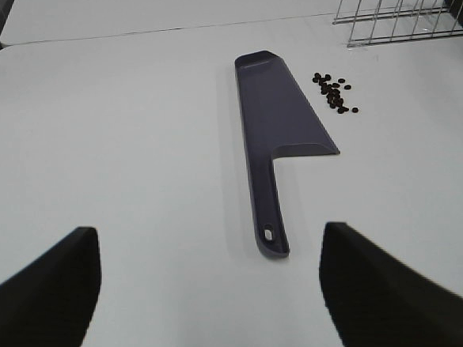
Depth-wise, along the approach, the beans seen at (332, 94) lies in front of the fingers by 39 cm.
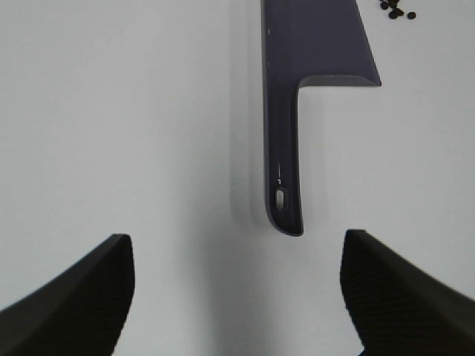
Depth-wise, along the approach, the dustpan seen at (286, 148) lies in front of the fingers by 19 cm.
